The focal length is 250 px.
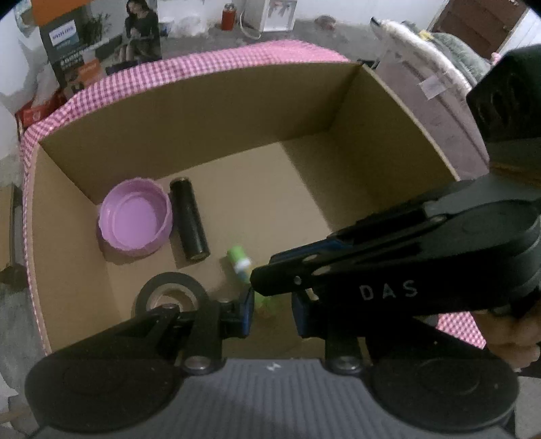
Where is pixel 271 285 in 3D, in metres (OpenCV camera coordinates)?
(0.000, 0.030, 0.140)

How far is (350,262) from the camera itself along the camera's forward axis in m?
0.093

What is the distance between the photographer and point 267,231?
24.4 cm

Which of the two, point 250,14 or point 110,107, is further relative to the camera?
point 250,14

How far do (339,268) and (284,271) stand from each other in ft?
0.147

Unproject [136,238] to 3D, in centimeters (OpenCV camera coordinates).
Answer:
(-12.1, 0.7, 20.2)

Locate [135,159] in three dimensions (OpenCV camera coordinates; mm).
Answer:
(-126, -66, 202)

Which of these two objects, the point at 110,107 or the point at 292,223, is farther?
the point at 292,223

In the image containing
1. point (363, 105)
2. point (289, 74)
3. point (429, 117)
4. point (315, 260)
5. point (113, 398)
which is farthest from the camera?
point (429, 117)

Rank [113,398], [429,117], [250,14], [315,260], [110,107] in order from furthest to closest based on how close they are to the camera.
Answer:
1. [250,14]
2. [429,117]
3. [110,107]
4. [315,260]
5. [113,398]

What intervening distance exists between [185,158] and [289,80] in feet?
0.418

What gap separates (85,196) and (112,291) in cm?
9.5

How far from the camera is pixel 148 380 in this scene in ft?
0.155

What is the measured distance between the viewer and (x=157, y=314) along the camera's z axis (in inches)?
3.60

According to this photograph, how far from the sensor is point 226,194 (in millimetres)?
251

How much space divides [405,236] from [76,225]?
0.731 feet

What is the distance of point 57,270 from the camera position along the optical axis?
0.114 metres

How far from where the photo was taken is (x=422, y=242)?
76mm

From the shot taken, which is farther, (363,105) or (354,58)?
(354,58)

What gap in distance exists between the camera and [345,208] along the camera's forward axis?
10.58 inches

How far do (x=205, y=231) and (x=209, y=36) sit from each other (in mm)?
1500

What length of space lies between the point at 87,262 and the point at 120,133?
0.108 metres

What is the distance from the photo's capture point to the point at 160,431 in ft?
0.109
